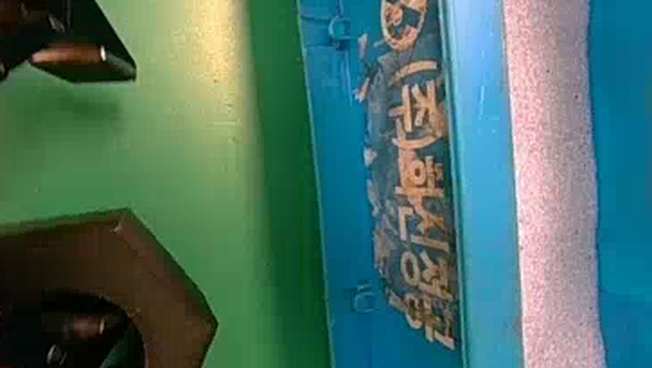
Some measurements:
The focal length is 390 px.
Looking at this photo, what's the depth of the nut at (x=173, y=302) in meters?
roughly 0.120 m
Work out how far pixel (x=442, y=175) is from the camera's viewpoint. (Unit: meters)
roughly 0.137 m
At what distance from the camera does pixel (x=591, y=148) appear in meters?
roughly 0.277 m
